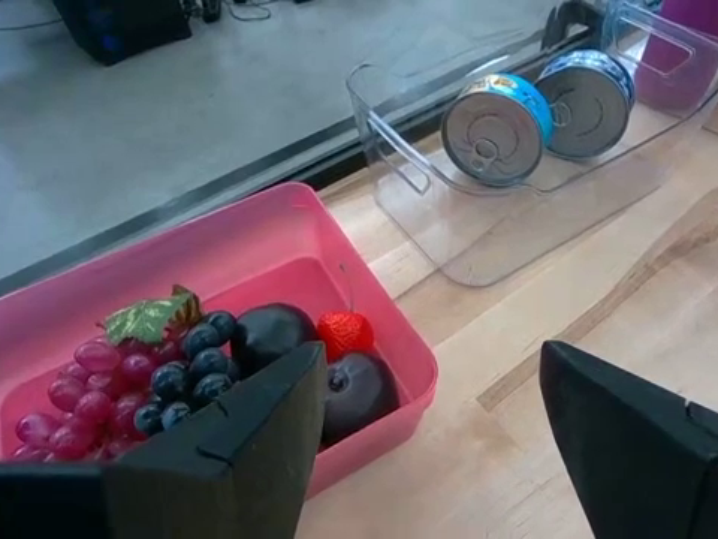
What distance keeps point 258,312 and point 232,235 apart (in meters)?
0.081

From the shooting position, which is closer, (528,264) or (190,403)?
(190,403)

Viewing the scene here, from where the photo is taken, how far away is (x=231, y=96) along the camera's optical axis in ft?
7.048

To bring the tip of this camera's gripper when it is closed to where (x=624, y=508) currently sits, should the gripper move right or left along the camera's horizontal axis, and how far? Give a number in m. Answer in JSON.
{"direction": "right", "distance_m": 0.024}

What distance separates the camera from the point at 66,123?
2.115 metres

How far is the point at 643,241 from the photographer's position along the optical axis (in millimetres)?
366

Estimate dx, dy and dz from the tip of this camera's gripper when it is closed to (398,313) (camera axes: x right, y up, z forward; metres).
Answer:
(0.005, -0.004, 0.160)

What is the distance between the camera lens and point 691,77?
0.378m

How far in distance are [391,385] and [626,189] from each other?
287 mm

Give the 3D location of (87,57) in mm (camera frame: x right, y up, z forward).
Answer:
(-1321, 1032, 2447)

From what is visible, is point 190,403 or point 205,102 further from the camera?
point 205,102

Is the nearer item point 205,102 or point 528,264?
point 528,264

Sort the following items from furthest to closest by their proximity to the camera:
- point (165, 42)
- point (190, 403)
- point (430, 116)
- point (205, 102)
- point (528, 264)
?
point (165, 42) → point (205, 102) → point (430, 116) → point (528, 264) → point (190, 403)

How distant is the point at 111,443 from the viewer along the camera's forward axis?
0.895 ft

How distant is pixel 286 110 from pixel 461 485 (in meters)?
1.978

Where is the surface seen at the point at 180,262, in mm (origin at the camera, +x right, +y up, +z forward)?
(-125, 5, 349)

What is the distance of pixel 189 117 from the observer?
2.073 m

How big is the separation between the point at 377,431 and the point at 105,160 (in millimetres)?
2021

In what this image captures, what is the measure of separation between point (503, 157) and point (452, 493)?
0.260 meters

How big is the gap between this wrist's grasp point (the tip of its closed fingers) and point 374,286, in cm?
17.7

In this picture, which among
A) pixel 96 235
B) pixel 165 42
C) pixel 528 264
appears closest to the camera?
pixel 528 264

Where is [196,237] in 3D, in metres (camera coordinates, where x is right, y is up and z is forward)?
(-0.111, 0.022, 0.341)

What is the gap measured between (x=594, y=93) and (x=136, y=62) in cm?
252.8

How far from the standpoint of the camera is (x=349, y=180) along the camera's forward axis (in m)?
0.441

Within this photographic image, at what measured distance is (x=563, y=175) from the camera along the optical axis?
42.1 cm

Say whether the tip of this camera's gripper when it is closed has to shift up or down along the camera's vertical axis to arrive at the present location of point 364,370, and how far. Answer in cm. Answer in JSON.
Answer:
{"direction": "down", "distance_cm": 3.5}

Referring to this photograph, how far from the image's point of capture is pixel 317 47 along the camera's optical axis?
2.368 m
